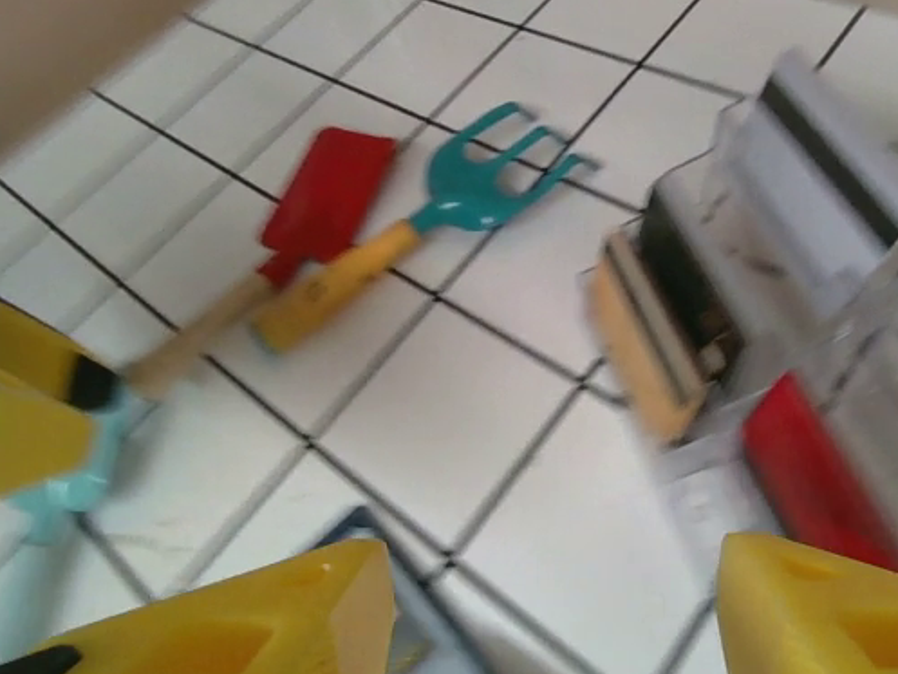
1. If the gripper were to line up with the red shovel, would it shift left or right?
Left.
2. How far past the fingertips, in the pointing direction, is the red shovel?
338 millimetres.
